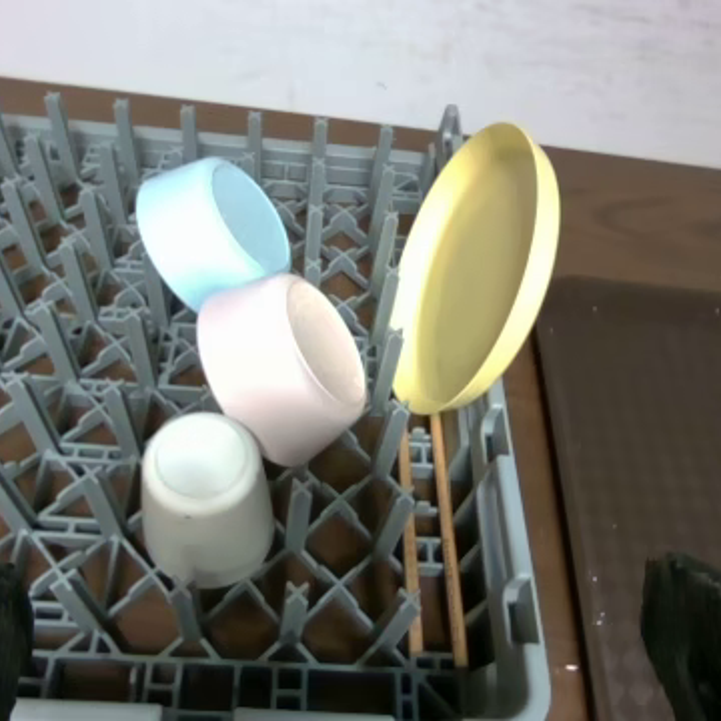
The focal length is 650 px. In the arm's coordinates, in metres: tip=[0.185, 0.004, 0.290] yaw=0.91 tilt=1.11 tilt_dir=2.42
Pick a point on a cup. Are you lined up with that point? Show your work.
Cup: pixel (281, 363)
Going straight down, the gripper lands: below the picture
Offset right in the picture: about -0.004 m
Offset up in the picture: about 0.179 m
Picture right, in the arm's axes = (cos(yaw), sin(yaw)) = (cos(0.91), sin(0.91)) = (0.614, 0.790)
Picture up, in the arm's axes = (-sin(yaw), cos(yaw)) = (-0.790, 0.614)
Move = offset right * picture right + offset up * picture up = -0.004 * (0.614, 0.790) + 0.179 * (-0.790, 0.614) = (-0.144, 0.107) m
Goal = tip + move = (0.185, 0.004) + (-0.144, 0.107) = (0.041, 0.111) m
Length of the move = sqrt((-0.144)^2 + 0.107^2) = 0.179 m
Lined up (within 0.02 m)? 0.179 >= 0.02, so no
